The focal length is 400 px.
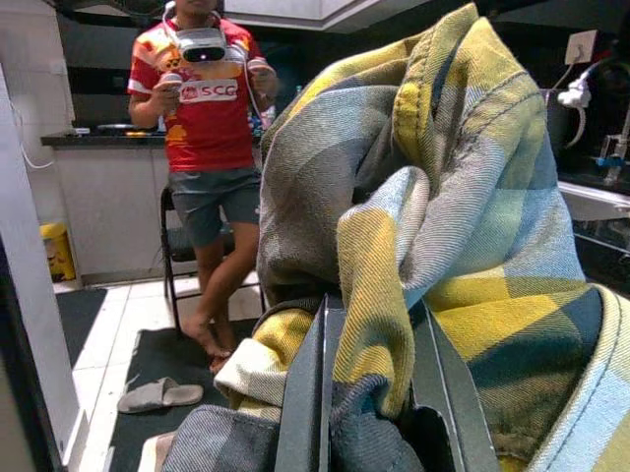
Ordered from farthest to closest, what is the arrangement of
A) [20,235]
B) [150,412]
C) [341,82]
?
1. [150,412]
2. [20,235]
3. [341,82]

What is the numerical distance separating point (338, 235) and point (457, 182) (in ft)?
0.11

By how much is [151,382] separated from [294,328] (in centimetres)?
138.6

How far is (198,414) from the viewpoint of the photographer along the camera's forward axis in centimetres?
7.4

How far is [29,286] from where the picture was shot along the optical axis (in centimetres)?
87.1

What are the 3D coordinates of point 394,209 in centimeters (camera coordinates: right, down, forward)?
(1.5, -0.5, 8.2)

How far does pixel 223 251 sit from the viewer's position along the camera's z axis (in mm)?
1407

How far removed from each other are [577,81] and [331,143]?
102.4cm

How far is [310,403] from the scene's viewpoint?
0.06m

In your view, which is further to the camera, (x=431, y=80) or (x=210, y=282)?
(x=210, y=282)

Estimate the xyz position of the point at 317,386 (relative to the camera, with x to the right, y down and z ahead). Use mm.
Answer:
(0, 25, 65)

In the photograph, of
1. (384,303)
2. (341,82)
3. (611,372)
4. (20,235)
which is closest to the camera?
(384,303)

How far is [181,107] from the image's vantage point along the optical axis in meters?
1.24

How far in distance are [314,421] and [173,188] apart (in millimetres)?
1330

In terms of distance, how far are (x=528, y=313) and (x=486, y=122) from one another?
0.05m

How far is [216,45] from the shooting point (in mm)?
1177

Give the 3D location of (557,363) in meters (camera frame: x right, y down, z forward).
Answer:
(0.055, 0.029, 0.091)

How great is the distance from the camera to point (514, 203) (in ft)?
0.32

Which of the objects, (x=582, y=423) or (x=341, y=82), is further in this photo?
(x=341, y=82)

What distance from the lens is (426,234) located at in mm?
87

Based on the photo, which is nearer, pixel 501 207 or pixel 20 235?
pixel 501 207

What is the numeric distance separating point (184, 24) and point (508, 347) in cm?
135.7

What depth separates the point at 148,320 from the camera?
1.61m
